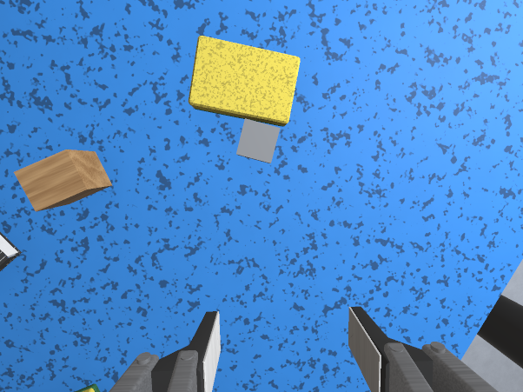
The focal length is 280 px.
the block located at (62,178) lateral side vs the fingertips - left
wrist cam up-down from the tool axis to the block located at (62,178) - up: 6.5 centimeters
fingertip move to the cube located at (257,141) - left: 1.4 centimeters, up: 10.3 centimeters, forward: 16.8 centimeters
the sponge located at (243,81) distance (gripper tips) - 24.3 centimeters
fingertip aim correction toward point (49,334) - left: 26.6 centimeters, down: 12.4 centimeters
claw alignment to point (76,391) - left: 23.9 centimeters, down: 19.9 centimeters
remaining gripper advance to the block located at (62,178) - 14.9 centimeters
